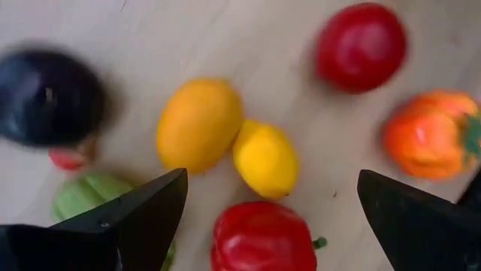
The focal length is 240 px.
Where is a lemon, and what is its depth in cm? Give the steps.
Position in the image: (264, 159)
Opposite edges: (233, 145), (298, 174)
Size in pixels = sqrt((298 - 233)^2 + (174 - 145)^2) = 71 px
True size ≈ 5.7 cm
Distance from the camera = focal length * true size / size in pixels = 240 * 5.7 / 71 = 19.3 cm
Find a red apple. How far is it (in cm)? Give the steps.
Position in the image: (361, 46)
Opposite edges: (329, 19), (391, 77)
Size in pixels = sqrt((391 - 329)^2 + (77 - 19)^2) = 85 px
True size ≈ 6.3 cm
Distance from the camera = focal length * true size / size in pixels = 240 * 6.3 / 85 = 17.8 cm
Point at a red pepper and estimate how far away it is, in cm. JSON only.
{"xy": [261, 237], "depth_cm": 17.3}
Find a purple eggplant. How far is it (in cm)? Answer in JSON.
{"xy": [48, 95], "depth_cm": 14.2}
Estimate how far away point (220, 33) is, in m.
0.20
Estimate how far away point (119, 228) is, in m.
0.06
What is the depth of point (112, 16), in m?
0.18
